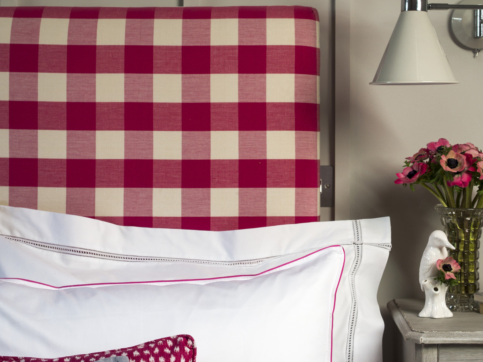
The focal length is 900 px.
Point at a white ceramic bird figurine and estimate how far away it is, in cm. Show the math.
Pixel: (433, 255)
Edges: (420, 288), (443, 231)
Size in pixels = √((443 - 420)² + (288 - 231)²) = 61 px
True size ≈ 11.6 cm
Depth = focal length × true size / size in pixels = 900 × 11.6 / 61 = 171.1 cm
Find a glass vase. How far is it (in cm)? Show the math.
Pixel: (464, 253)
Edges: (464, 207), (464, 311)
Size in pixels = 311 - 207 = 104 px
True size ≈ 20.5 cm
Depth = focal length × true size / size in pixels = 900 × 20.5 / 104 = 177.4 cm
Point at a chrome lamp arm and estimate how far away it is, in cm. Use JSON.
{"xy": [477, 14], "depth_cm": 188.6}
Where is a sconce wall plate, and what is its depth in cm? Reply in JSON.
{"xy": [468, 24], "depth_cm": 189.9}
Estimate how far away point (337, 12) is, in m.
1.921
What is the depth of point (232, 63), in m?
1.816
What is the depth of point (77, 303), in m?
1.507
